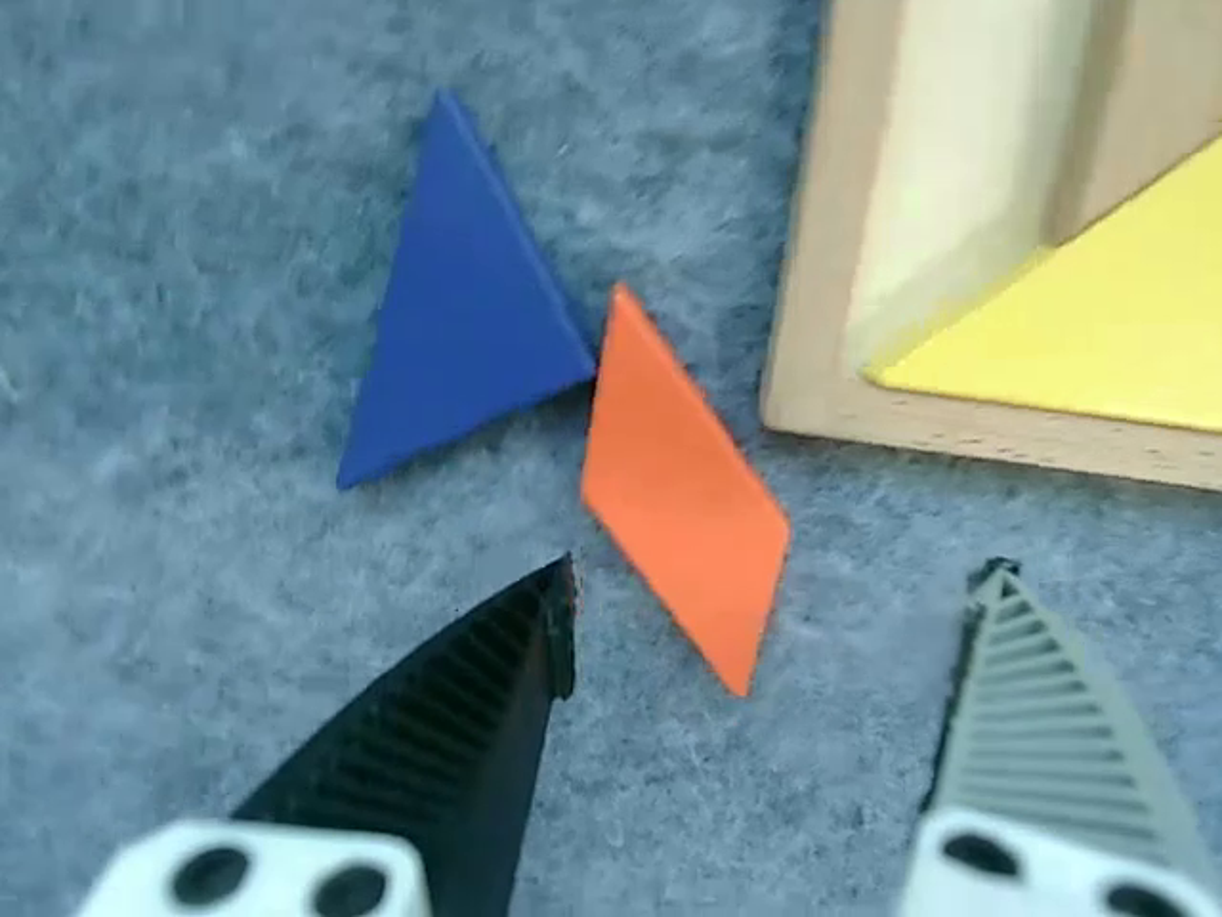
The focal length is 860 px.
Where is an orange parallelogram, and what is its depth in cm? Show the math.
Pixel: (676, 495)
Edge pixels: (613, 536), (737, 451)
Apparent size = sqrt((737 - 613)**2 + (536 - 451)**2) = 150 px
Real size ~ 2.5 cm
Depth = focal length * real size / apparent size = 860 * 2.5 / 150 = 14.3 cm
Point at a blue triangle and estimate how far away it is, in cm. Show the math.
Pixel: (482, 342)
Edge pixels: (388, 288), (582, 337)
Apparent size = sqrt((582 - 388)**2 + (337 - 288)**2) = 200 px
Real size ~ 3.0 cm
Depth = focal length * real size / apparent size = 860 * 3.0 / 200 = 12.9 cm
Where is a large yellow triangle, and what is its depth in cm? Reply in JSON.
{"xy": [1104, 329], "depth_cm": 12.9}
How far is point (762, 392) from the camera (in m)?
0.14
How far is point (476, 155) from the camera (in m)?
0.12
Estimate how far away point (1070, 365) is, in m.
0.13
